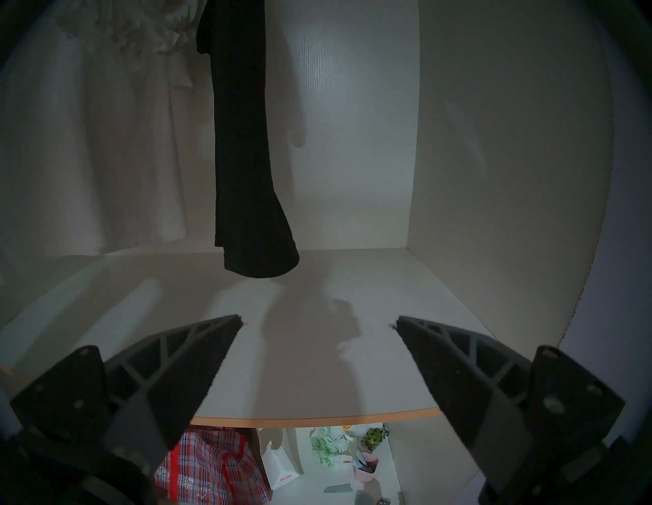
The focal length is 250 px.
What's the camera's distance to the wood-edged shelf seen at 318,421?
About 268 millimetres.
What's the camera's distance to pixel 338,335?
About 404 millimetres.
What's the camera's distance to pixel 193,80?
About 558 millimetres.
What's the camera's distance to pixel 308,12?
About 511 millimetres.
